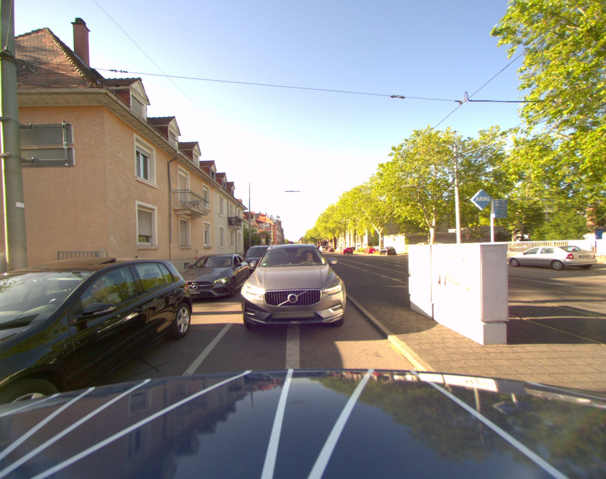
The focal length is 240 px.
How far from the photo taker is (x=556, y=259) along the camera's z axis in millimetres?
14644

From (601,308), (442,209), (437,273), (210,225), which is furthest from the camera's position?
(442,209)

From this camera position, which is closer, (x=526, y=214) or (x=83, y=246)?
(x=83, y=246)

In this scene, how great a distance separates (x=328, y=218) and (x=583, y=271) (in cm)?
6363

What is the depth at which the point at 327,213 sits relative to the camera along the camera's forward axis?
78.3m

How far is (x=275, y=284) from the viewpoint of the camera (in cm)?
420

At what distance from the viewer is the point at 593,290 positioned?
7.66 metres

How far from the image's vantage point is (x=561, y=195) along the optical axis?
4242 centimetres

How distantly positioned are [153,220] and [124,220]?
2168mm

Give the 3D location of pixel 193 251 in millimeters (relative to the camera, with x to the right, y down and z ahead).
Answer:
(-8019, 905, 16891)

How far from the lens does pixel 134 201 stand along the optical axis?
420 inches

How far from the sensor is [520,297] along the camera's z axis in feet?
22.6

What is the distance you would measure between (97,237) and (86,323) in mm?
8803

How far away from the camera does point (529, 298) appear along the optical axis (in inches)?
267

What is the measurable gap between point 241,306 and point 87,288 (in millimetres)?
2050

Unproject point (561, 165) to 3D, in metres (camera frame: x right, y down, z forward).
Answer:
(13.74, -3.89, 13.65)

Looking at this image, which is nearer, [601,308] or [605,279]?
[601,308]

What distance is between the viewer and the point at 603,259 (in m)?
15.9

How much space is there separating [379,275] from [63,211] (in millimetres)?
14031

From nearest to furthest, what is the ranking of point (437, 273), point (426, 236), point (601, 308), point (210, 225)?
point (437, 273)
point (601, 308)
point (210, 225)
point (426, 236)

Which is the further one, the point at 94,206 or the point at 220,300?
the point at 94,206

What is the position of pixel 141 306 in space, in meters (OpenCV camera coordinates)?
(-2.26, 0.93, 3.16)

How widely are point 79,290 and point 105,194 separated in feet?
28.8
